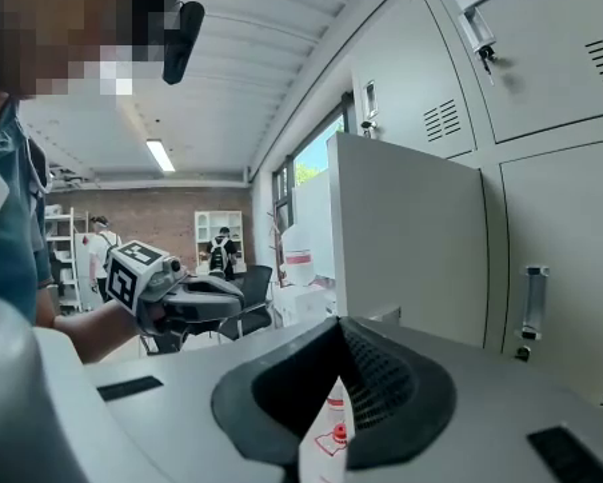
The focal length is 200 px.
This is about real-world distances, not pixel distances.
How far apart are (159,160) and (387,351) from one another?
3963 mm

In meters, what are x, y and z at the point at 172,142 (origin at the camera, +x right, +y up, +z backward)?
(-2.272, 1.616, -3.013)

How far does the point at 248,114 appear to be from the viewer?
2484 millimetres

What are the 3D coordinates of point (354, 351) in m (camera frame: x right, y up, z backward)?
(0.023, -0.053, -0.089)

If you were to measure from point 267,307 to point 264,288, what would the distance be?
0.673 ft

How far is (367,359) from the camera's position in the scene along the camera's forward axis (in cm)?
7.8

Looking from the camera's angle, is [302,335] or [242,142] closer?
[302,335]

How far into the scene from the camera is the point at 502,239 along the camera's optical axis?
0.673ft

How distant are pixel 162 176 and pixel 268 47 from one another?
400.1cm

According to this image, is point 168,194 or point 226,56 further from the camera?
point 168,194

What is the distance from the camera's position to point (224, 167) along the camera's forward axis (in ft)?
14.244

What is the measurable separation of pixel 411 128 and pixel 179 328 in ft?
1.750

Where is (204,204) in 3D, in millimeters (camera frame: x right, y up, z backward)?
(-2262, 804, -4533)

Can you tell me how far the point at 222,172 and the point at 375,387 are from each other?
5095 millimetres

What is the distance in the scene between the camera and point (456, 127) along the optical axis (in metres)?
0.242

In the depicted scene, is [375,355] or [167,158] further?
[167,158]

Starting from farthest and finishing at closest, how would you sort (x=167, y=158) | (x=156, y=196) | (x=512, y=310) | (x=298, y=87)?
1. (x=156, y=196)
2. (x=167, y=158)
3. (x=298, y=87)
4. (x=512, y=310)

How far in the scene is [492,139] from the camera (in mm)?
192

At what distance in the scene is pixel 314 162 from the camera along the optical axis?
2.574 meters

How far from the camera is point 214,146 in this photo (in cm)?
335.0

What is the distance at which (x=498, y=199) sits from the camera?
0.203 meters

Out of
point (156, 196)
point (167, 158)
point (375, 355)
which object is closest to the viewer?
point (375, 355)

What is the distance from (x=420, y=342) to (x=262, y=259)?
4542 millimetres
